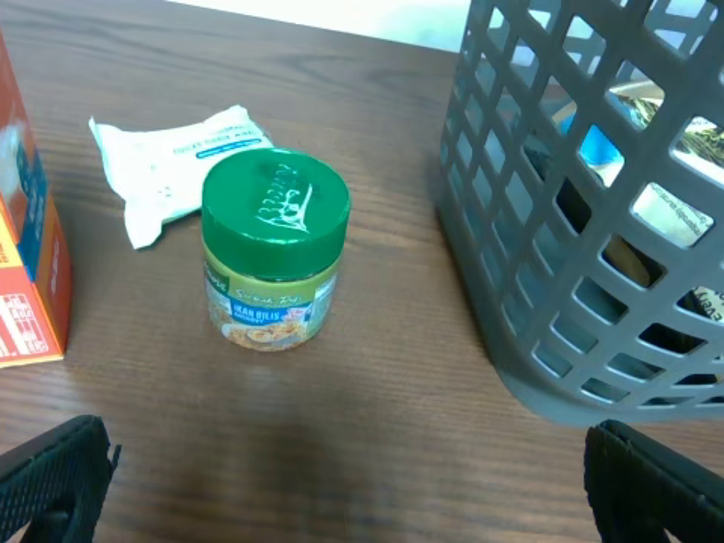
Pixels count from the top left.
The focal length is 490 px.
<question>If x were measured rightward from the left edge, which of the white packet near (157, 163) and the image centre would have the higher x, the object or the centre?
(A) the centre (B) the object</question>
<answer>A</answer>
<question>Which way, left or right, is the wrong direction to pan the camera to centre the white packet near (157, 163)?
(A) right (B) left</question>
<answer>A</answer>
